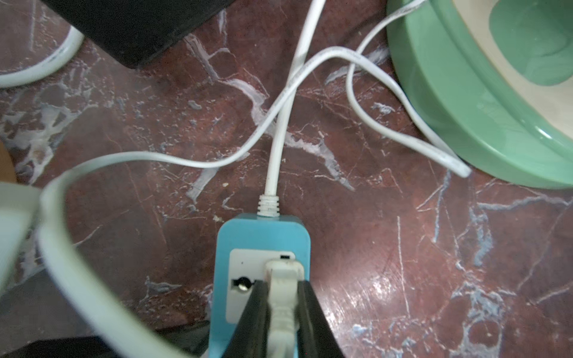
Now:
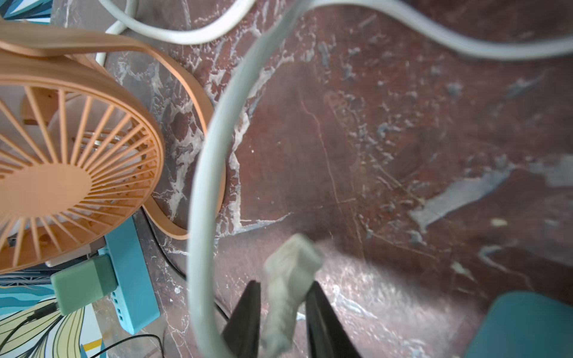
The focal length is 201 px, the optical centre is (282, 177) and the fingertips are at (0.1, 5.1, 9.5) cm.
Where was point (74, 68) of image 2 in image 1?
out of view
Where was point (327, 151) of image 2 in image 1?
[128, 165]
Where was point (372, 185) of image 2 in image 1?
[162, 182]
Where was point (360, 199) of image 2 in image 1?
[156, 194]
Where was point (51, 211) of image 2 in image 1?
out of view
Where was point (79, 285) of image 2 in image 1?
out of view
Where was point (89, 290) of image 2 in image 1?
out of view
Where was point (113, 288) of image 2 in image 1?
out of view
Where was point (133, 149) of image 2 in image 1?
out of view
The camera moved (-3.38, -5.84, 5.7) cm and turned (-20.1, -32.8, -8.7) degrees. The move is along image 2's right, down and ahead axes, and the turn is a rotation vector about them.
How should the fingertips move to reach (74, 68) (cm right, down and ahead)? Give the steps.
In image 1: out of view, so can't triangulate
Depth ≈ 9.6 cm
Right of the camera ≈ -10.0 cm
Down from the camera ≈ -4.8 cm
Offset = (right, down, depth) − fingertips = (-10.0, -4.8, 9.6) − (0.1, 5.1, 9.5) = (-10.1, -9.9, 0.1) cm
Would the fingertips close on that exact spot? no
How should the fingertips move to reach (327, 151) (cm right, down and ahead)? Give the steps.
In image 1: (128, 165)
Lens distortion: small
Corrected for the turn = (128, 165) rotated by (20.1, 32.8, 8.7) degrees = (268, 86)
Disparity in y = 86 − 151 = -65 px
Pixels from centre = 86 − 177 = -91 px
Depth = (focal length × move down − pixels from centre × move ahead) ÷ disparity = (201 × (-5.84) − (-91) × 5.7) ÷ (-65) = (-1173.84 − (-518.7)) ÷ (-65) = -655.14 ÷ (-65) = 10.1 cm
Right of the camera = (x − centre x) × depth ÷ focal length = (327 − 282) × 10.1 ÷ 201 = 2.3 cm
Down from the camera = (y − centre y) × depth ÷ focal length = (151 − 177) × 10.1 ÷ 201 = -1.3 cm
Offset = (right, down, depth) − fingertips = (2.3, -1.3, 10.1) − (0.1, 5.1, 9.5) = (2.2, -6.4, 0.6) cm
Would the fingertips close on that exact spot? no
